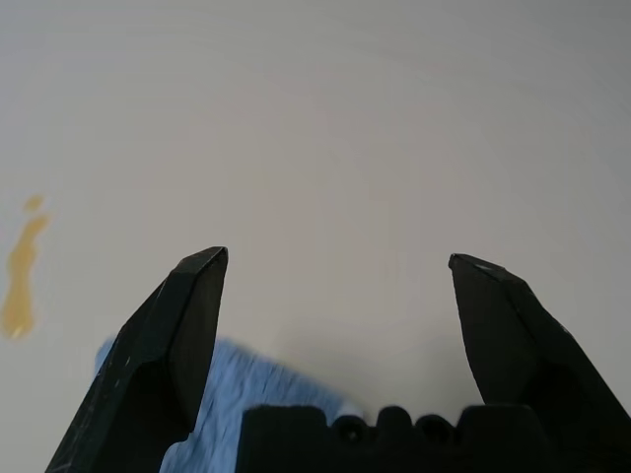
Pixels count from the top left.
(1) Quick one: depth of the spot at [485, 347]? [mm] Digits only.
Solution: 99
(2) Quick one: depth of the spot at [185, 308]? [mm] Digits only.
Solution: 85
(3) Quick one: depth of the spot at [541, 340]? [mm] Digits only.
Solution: 79
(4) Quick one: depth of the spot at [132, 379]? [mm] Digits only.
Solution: 68
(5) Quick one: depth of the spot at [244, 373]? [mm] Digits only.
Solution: 188
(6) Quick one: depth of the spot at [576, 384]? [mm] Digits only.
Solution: 70
